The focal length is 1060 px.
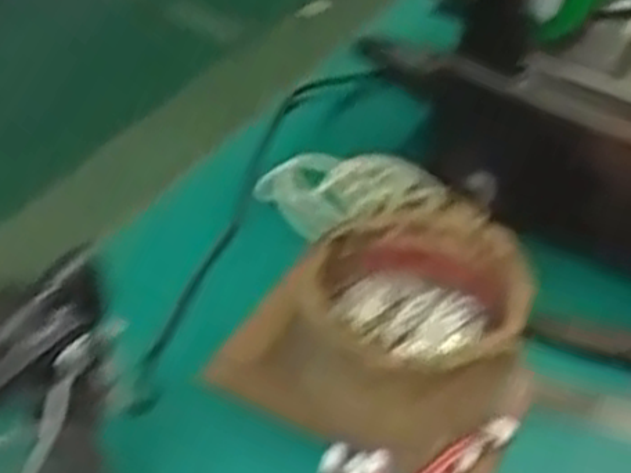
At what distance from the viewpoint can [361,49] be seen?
498mm

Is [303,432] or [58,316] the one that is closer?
[58,316]

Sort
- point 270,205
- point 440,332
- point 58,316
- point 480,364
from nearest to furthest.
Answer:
point 58,316 → point 480,364 → point 440,332 → point 270,205

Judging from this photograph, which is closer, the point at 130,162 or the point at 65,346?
the point at 65,346

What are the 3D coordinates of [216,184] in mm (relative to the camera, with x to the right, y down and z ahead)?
(-43, -23, 474)

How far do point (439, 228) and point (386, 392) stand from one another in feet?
0.253

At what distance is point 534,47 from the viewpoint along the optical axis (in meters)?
0.434

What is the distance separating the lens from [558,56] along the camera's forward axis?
427mm

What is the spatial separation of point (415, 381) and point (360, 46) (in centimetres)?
20.1

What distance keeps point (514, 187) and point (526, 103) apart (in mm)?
46

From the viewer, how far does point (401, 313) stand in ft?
1.361

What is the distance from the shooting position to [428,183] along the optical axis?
0.467m

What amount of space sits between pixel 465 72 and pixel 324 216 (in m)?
0.088

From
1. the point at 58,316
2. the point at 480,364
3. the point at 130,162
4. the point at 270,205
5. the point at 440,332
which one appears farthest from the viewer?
the point at 130,162

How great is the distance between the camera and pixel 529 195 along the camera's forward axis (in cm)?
45.1

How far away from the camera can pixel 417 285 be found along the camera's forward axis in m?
0.435

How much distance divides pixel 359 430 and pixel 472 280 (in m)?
0.080

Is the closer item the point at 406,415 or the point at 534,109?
the point at 406,415

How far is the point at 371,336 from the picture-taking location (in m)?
0.414

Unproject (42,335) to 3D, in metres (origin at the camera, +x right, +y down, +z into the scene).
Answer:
(-0.060, 0.022, 0.242)

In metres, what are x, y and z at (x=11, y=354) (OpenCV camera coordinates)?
(-0.065, 0.025, 0.239)

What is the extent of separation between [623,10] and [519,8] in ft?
0.238

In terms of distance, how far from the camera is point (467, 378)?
1.169ft
